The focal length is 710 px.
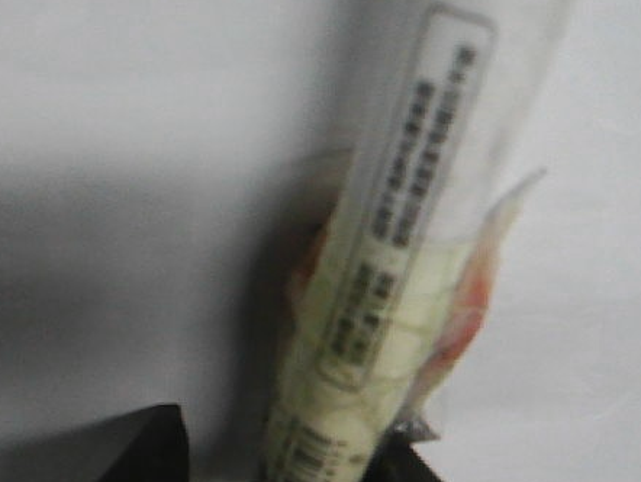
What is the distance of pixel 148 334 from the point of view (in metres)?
0.10

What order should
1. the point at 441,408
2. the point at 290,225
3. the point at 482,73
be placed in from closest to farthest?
the point at 482,73 → the point at 290,225 → the point at 441,408

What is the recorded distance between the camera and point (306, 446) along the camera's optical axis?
0.09m

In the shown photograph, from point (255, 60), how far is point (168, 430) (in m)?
0.05

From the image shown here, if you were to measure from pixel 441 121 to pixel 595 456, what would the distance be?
89mm

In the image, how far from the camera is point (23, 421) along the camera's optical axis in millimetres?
108

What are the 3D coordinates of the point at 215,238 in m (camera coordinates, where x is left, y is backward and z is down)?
(0.013, -0.091, 0.000)

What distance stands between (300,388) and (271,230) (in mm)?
20

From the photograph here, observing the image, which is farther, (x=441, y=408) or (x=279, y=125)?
(x=441, y=408)

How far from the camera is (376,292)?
0.247 ft

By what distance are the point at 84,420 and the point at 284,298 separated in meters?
0.04

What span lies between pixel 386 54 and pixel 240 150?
0.065ft

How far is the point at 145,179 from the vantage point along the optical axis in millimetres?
85

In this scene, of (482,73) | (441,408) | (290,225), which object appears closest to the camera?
(482,73)

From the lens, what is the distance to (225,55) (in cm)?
7.7

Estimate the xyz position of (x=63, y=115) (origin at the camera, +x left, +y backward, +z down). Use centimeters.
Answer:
(2.9, -7.9, -1.4)

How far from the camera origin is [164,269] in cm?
9.3

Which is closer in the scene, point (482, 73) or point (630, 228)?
point (482, 73)

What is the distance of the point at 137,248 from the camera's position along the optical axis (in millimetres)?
90

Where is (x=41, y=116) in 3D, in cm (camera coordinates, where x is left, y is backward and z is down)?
(3.1, -7.9, -1.4)

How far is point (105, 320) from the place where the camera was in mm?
98

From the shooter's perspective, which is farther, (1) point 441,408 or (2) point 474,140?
(1) point 441,408
